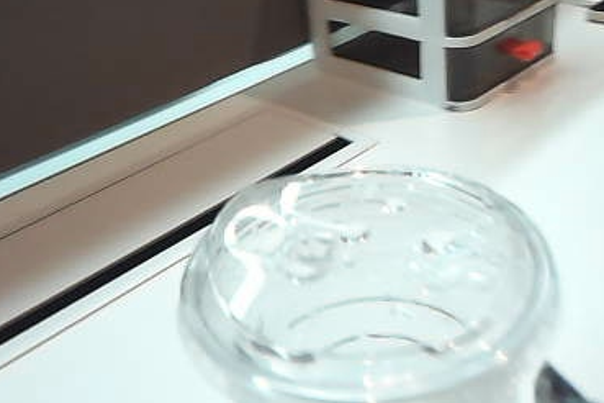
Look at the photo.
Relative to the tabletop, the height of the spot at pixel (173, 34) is 0.07 m.
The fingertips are 0.16 m off the tabletop.
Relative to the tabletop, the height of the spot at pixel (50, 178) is 0.00 m.
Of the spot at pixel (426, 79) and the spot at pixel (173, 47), the spot at pixel (426, 79) is lower.
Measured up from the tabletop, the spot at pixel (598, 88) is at 0.00 m.
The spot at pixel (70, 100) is 0.05 m above the tabletop.
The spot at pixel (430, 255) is 0.12 m above the tabletop.
